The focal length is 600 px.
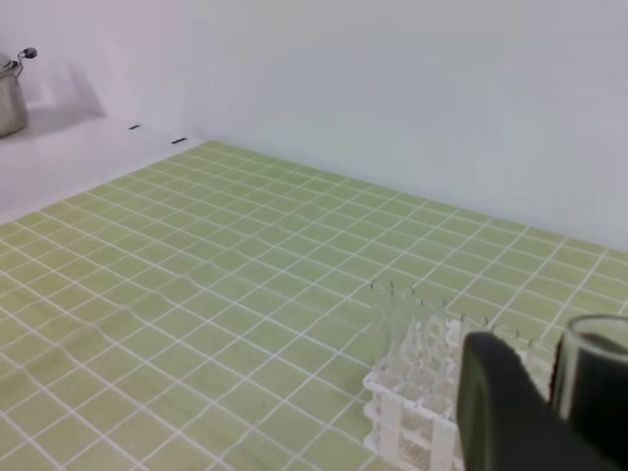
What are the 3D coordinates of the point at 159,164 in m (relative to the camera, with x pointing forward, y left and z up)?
(1.013, 0.244, 0.149)

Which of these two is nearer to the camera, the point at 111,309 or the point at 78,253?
the point at 111,309

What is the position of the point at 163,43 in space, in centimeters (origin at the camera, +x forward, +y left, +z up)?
(106.6, 24.9, 37.0)

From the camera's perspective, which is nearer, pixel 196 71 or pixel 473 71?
pixel 473 71

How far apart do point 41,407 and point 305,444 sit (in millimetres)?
232

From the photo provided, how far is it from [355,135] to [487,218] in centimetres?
23.1

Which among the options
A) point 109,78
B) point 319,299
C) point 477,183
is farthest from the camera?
point 109,78

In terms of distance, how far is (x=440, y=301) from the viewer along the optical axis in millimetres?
623

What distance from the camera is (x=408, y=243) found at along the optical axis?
73.4 cm

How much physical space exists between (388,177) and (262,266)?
27.7 cm

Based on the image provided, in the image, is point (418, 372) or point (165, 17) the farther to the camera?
point (165, 17)

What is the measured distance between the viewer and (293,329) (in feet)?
1.952

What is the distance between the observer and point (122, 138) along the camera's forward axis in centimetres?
114.4

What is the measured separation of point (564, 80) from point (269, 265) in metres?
0.391

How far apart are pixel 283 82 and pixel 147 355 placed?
521 mm

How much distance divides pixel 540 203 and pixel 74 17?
0.969 m

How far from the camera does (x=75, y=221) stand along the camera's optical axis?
834 mm

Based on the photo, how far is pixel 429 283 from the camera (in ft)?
2.156

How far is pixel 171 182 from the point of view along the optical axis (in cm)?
94.4

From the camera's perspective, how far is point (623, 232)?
2.292 feet

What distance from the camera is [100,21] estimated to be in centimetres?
115.3

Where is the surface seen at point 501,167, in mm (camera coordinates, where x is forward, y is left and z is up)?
(761, -251, 108)

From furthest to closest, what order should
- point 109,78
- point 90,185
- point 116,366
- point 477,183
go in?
point 109,78 → point 90,185 → point 477,183 → point 116,366
